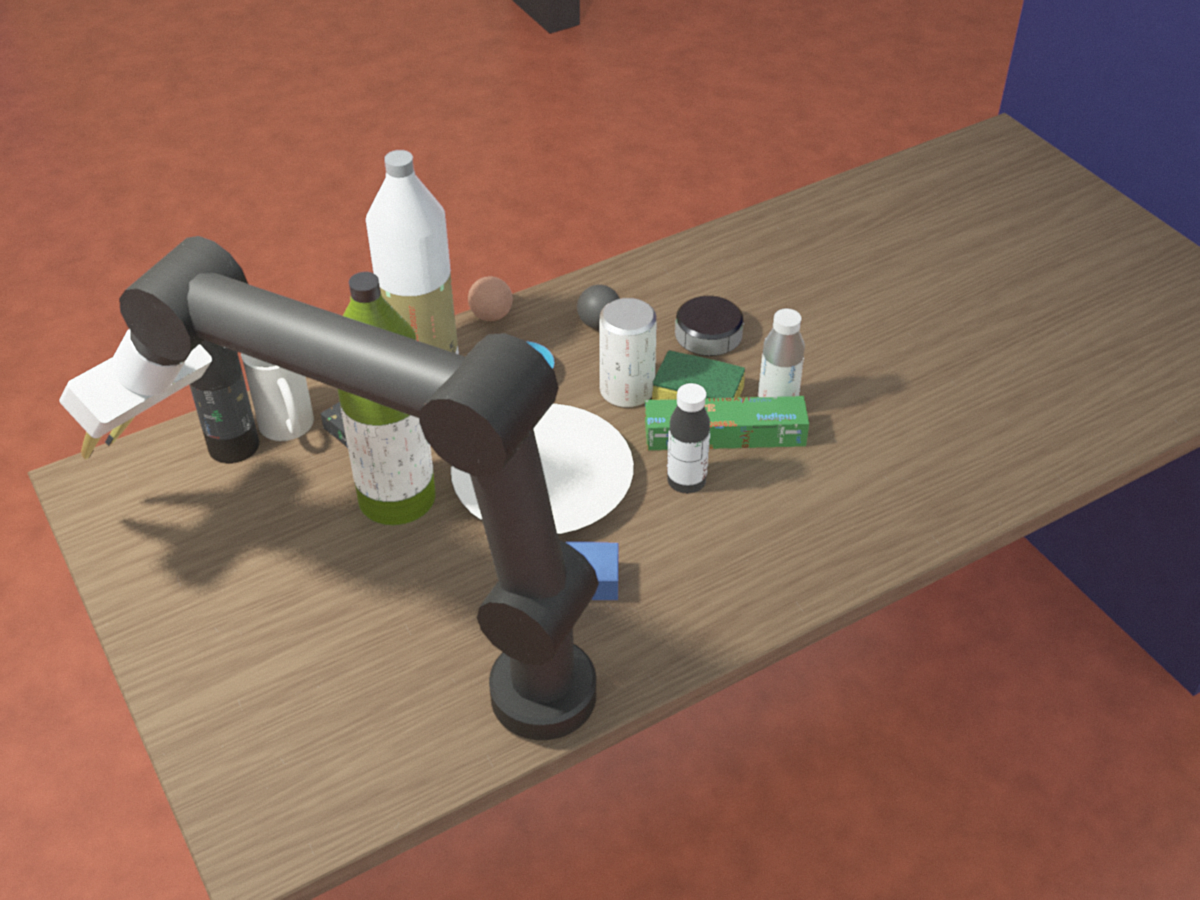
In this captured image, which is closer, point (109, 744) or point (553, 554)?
point (553, 554)

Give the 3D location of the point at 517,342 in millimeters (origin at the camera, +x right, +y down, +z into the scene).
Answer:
(-67, -87, 1162)

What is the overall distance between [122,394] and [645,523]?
1.871 ft

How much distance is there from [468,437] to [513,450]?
0.04m

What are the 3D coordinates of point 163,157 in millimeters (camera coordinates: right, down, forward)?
(-1034, -693, 3387)

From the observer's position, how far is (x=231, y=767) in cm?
137.6

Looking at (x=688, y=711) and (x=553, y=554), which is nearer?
(x=553, y=554)

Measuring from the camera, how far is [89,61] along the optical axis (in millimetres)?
3697

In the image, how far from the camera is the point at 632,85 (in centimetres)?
360.6

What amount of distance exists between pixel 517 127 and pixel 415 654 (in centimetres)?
223.6

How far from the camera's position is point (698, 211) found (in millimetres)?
3229

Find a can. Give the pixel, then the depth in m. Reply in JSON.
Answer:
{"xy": [627, 352], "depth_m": 1.659}

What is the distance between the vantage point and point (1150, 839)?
2121 millimetres

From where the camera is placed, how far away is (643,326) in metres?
1.65

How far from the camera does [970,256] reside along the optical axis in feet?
6.34

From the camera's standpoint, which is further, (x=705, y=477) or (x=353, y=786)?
(x=705, y=477)

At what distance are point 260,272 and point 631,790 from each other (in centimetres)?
149.1

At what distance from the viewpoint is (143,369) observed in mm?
1377

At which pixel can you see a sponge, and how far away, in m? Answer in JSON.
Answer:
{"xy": [699, 373], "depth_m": 1.721}
